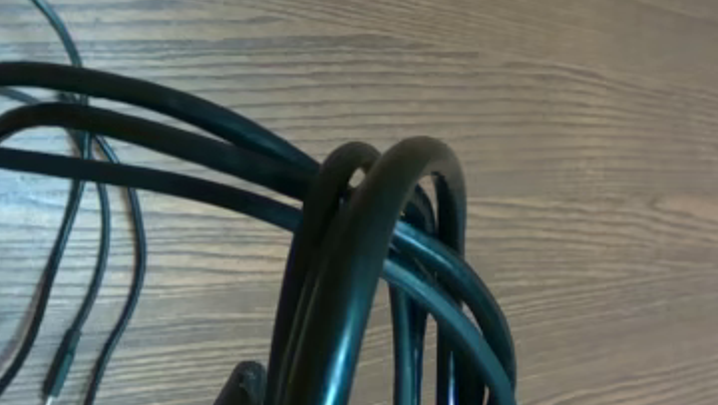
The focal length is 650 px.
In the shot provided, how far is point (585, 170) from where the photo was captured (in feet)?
2.02

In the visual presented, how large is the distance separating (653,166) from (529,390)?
28.0cm

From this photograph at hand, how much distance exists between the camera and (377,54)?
474mm

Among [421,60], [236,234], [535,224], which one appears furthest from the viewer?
[535,224]

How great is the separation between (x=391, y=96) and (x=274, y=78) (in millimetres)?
100

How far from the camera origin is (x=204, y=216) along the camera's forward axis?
0.38 metres

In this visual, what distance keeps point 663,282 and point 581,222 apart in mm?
139

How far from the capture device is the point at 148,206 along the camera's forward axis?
363mm

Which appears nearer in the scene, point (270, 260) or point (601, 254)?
point (270, 260)

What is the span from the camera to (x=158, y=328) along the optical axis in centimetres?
36.4

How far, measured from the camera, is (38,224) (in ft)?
1.07

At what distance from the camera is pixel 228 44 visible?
399 mm

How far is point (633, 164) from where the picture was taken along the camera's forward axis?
26.10 inches

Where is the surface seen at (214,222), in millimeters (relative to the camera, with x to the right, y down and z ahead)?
(-88, 12, 386)

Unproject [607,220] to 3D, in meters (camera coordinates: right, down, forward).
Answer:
(0.228, 0.016, 0.629)

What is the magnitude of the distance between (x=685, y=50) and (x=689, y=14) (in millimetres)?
46

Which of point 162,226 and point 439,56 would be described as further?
point 439,56

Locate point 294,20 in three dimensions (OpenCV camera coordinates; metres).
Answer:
(-0.044, -0.123, 0.431)

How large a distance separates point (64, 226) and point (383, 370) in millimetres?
238

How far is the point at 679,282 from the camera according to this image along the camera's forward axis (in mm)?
697

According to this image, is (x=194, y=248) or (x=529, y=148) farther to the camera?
(x=529, y=148)

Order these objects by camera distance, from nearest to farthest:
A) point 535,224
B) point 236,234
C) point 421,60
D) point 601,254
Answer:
point 236,234
point 421,60
point 535,224
point 601,254

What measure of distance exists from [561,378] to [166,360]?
35.4 centimetres
